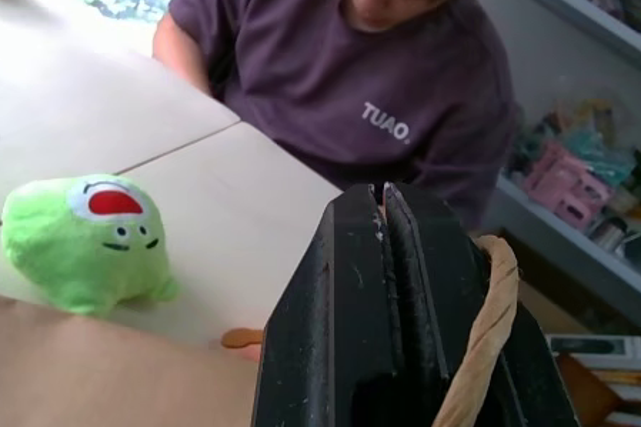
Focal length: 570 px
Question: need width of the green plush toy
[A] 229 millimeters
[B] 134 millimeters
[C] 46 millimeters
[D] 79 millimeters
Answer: D

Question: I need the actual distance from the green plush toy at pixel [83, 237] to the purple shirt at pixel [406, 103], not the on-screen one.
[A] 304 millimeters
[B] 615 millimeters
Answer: B

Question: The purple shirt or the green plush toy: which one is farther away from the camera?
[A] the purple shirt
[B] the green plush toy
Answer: A

